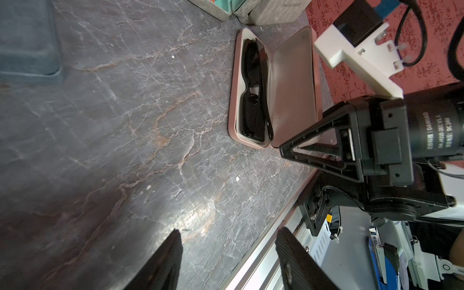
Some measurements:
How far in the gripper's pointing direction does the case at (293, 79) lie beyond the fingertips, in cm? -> 18.8 centimetres.
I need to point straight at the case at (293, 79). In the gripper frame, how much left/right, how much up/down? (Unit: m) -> Right 0.093 metres and up 0.060 metres.
